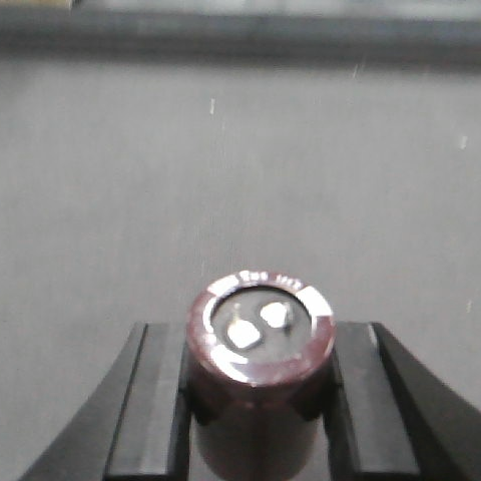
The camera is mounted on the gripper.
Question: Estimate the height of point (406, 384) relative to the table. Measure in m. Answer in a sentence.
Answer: Point (406, 384) is 0.275 m above the table.

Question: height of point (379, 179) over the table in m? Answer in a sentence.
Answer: Measured up from the table, point (379, 179) is at 0.000 m.

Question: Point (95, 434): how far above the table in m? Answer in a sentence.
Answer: Measured up from the table, point (95, 434) is at 0.277 m.

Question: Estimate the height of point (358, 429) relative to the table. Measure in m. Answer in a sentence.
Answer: Point (358, 429) is 0.274 m above the table.

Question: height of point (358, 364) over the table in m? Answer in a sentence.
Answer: Relative to the table, the height of point (358, 364) is 0.268 m.

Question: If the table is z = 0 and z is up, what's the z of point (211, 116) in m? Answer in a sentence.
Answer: Point (211, 116) is 0.000 m above the table.

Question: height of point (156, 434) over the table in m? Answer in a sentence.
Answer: Measured up from the table, point (156, 434) is at 0.275 m.

